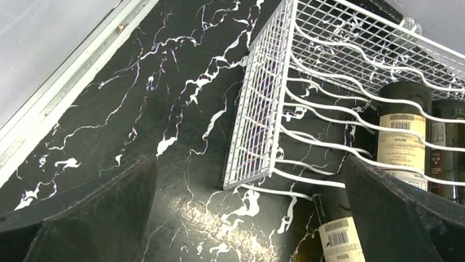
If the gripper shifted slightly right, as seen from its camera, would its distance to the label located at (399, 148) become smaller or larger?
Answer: smaller
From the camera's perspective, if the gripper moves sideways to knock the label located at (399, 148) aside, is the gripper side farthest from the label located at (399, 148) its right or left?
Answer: left
